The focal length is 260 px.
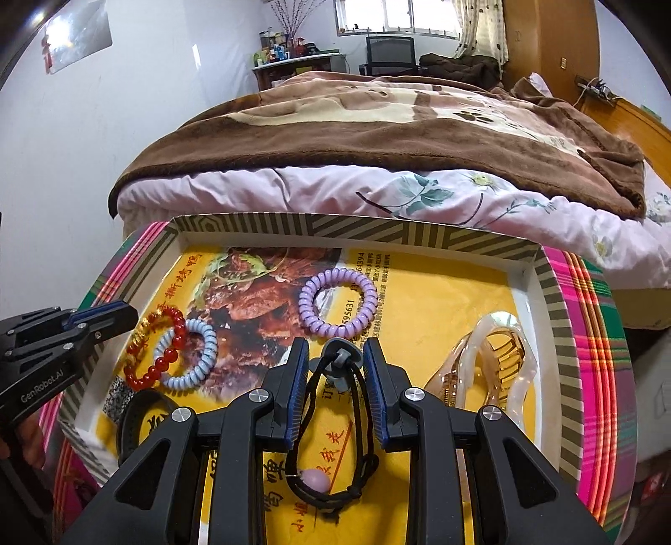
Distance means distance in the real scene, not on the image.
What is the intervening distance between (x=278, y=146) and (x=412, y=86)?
1041 mm

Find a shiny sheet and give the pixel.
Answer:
(77, 35)

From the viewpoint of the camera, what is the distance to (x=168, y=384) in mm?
132

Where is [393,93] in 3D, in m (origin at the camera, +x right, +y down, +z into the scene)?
(0.212, -0.661, 0.714)

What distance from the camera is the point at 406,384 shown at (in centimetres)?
8.4

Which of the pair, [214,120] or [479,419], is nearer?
[479,419]

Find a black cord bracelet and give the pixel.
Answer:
(335, 424)

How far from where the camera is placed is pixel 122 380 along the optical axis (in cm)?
14.3

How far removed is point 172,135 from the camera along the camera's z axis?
0.534m

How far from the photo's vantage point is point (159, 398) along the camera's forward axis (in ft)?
0.404

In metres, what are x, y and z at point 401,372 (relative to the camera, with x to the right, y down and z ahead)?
(0.026, 0.034, 0.092)

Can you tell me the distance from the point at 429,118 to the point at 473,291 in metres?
0.635

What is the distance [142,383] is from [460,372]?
188mm

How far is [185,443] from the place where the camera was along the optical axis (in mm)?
52

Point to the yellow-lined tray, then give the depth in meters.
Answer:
(419,239), 0.173 meters

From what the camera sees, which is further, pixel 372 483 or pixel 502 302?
pixel 502 302

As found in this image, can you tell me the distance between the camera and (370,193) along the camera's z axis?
0.361 metres

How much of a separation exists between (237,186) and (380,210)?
0.257 m

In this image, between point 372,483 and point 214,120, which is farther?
point 214,120

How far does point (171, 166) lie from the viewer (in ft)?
1.499
